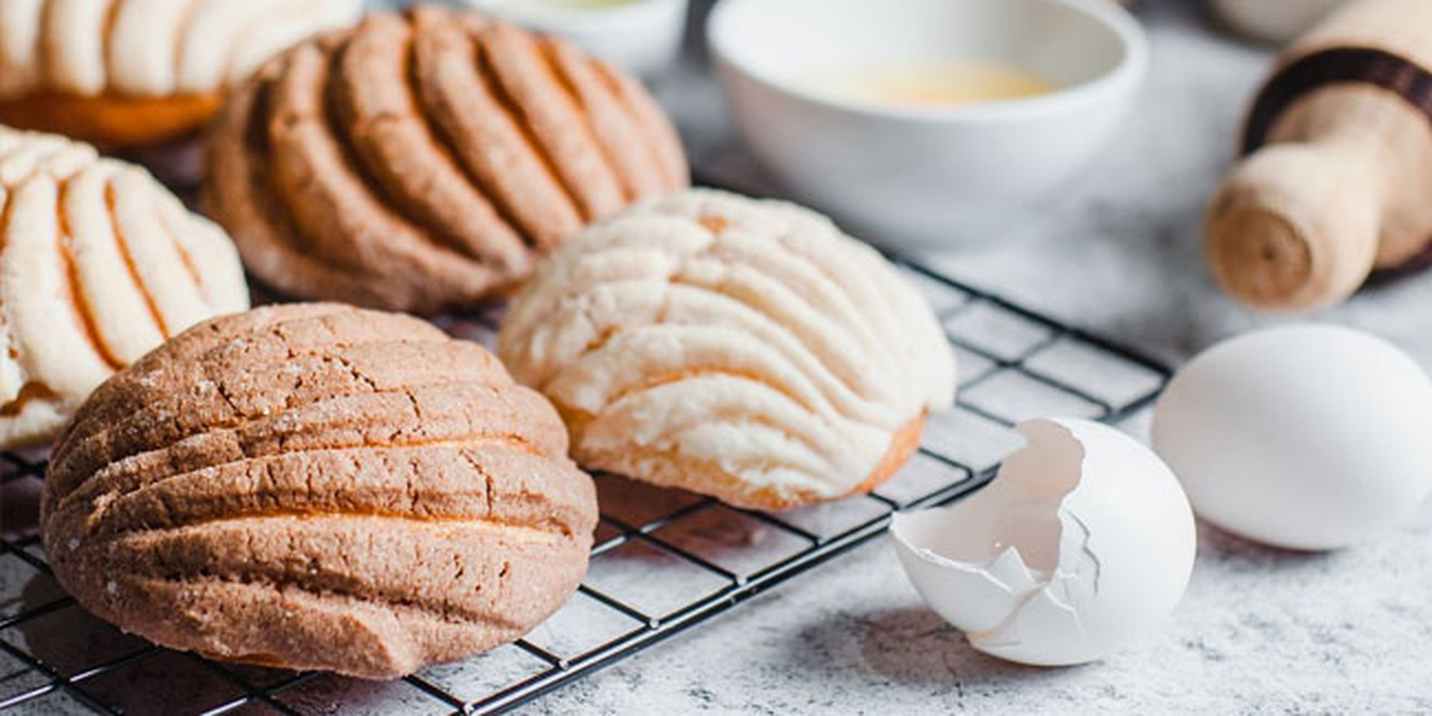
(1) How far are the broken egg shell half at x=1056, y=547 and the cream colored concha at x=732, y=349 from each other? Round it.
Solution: ~8 cm.
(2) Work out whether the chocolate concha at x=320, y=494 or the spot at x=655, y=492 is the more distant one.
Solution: The spot at x=655, y=492.
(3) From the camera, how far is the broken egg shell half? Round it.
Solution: ~52 cm.
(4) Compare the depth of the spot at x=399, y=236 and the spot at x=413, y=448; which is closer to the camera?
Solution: The spot at x=413, y=448.
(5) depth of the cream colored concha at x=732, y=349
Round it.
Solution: ~57 cm.
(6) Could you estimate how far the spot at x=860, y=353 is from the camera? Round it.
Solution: ~57 cm.
